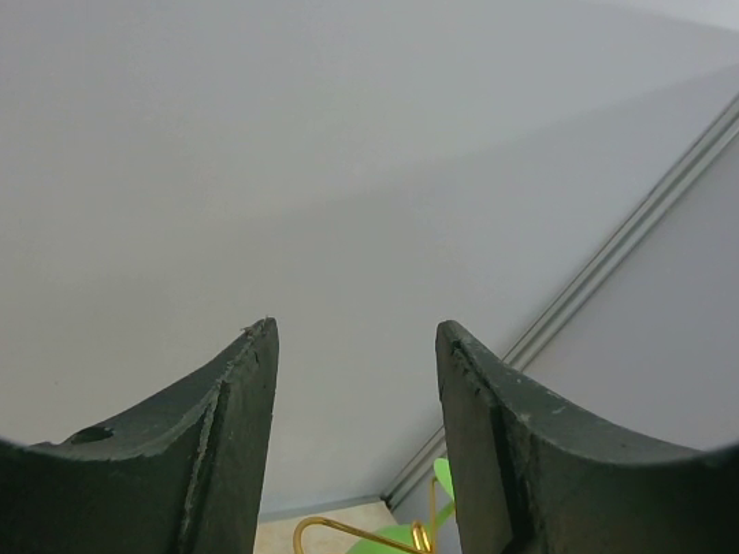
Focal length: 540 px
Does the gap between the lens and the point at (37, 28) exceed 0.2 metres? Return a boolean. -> true
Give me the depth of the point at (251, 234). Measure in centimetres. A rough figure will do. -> 43
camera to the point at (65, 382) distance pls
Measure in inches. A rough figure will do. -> 16
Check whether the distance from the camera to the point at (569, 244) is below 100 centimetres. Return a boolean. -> true
